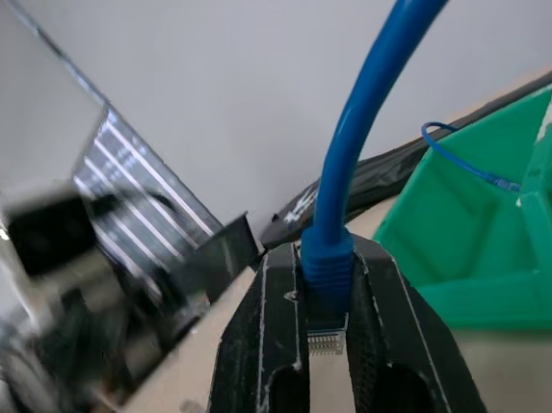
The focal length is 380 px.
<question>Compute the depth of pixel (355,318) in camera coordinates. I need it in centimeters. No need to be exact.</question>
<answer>Approximately 7 centimeters.</answer>
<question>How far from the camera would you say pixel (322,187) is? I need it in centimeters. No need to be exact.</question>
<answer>7 centimeters.</answer>
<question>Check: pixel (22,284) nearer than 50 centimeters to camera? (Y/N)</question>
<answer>Y.</answer>
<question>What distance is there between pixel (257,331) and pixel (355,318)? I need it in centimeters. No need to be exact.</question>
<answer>About 2 centimeters apart.</answer>
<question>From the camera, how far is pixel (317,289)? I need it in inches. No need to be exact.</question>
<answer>Maybe 3 inches.</answer>
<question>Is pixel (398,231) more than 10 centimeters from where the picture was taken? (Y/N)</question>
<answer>Y.</answer>
